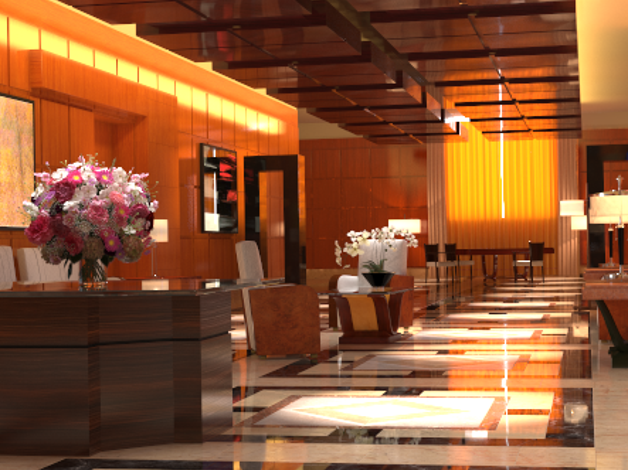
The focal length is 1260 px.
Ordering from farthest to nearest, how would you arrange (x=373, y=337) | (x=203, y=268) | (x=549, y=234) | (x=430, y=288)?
1. (x=549, y=234)
2. (x=430, y=288)
3. (x=203, y=268)
4. (x=373, y=337)

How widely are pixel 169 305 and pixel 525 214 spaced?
89.1ft

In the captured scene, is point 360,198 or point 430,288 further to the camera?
point 360,198

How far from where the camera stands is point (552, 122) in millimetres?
25091

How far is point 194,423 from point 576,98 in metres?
16.7

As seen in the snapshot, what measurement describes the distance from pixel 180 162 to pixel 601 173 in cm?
700

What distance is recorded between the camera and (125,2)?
12.1 m

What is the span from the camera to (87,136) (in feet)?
51.4

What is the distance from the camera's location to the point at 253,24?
45.0ft

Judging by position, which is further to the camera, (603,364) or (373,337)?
(373,337)

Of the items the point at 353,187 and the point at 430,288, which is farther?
the point at 353,187

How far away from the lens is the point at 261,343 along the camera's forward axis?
1007cm

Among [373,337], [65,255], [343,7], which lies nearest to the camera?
[65,255]

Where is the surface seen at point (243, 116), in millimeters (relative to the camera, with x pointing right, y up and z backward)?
(-1283, 2147, -22785)

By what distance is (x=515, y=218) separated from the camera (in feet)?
107

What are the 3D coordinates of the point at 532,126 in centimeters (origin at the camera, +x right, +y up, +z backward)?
(453, 225, -2597)

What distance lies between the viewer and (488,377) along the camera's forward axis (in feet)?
28.0

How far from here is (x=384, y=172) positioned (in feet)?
109

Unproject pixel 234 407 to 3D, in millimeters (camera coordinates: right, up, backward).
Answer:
(-456, -990, -7234)

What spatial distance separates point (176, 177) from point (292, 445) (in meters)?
13.0

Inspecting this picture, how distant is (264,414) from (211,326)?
100cm

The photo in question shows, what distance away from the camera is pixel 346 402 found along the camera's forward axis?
7330 mm

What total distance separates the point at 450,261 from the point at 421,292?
6217 millimetres
